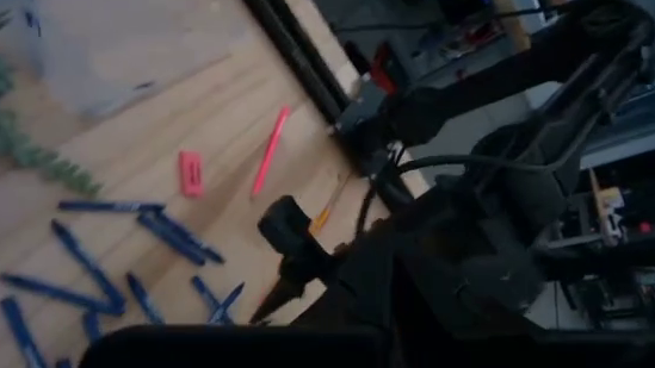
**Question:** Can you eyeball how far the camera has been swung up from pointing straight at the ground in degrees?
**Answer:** roughly 52 deg

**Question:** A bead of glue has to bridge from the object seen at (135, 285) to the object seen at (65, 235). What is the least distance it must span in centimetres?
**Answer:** roughly 1.0 cm

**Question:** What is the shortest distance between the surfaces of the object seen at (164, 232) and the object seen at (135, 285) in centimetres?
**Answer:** roughly 4.4 cm

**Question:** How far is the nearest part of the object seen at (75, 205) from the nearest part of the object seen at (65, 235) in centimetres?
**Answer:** roughly 1.0 cm

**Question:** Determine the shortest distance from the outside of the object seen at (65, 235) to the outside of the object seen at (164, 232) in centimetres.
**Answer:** roughly 5.2 cm

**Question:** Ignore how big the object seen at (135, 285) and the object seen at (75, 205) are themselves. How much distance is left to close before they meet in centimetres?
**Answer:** roughly 5.7 cm

